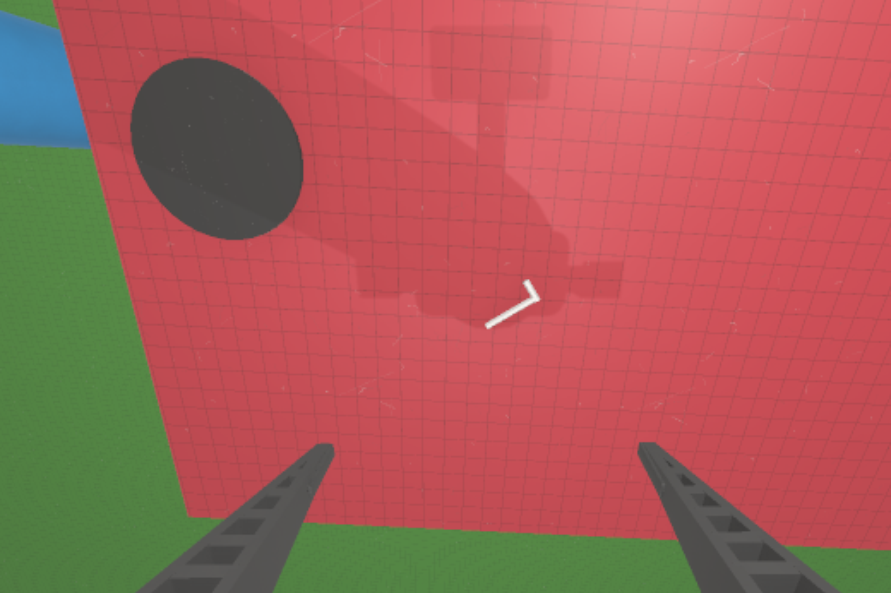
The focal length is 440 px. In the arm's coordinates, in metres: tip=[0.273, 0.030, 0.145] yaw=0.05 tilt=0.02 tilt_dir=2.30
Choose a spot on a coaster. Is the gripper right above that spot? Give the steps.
Coaster: at (216, 148)
Where the gripper would land: (488, 313)
Gap right in the picture ≈ -0.160 m
Gap up in the picture ≈ 0.101 m
Picture right, in the arm's axes = (cos(yaw), sin(yaw)) = (cos(0.05), sin(0.05)) = (0.999, 0.050)
Picture up, in the arm's axes = (-sin(yaw), cos(yaw)) = (-0.050, 0.999)
Move = gap right * picture right + gap up * picture up = -0.160 * (0.999, 0.050) + 0.101 * (-0.050, 0.999) = (-0.165, 0.093) m
New position = tip + move = (0.273, 0.030) + (-0.165, 0.093) = (0.108, 0.123) m
Length of the move = sqrt((-0.165)^2 + 0.093^2) = 0.189 m
Lined up (within 0.02 m)? 0.189 >= 0.02, so no
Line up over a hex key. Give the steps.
Hex key: at (518, 307)
Where the gripper would land: (488, 313)
Gap right in the picture ≈ 0.019 m
Gap up in the picture ≈ 0.005 m
Picture right, in the arm's axes = (cos(yaw), sin(yaw)) = (cos(0.05), sin(0.05)) = (0.999, 0.050)
Picture up, in the arm's axes = (-sin(yaw), cos(yaw)) = (-0.050, 0.999)
Move = gap right * picture right + gap up * picture up = 0.019 * (0.999, 0.050) + 0.005 * (-0.050, 0.999) = (0.019, 0.006) m
New position = tip + move = (0.273, 0.030) + (0.019, 0.006) = (0.292, 0.036) m
Length of the move = sqrt(0.019^2 + 0.006^2) = 0.01992 m
Lined up before the move (within 0.02 m)? 0.01992 < 0.02, so yes
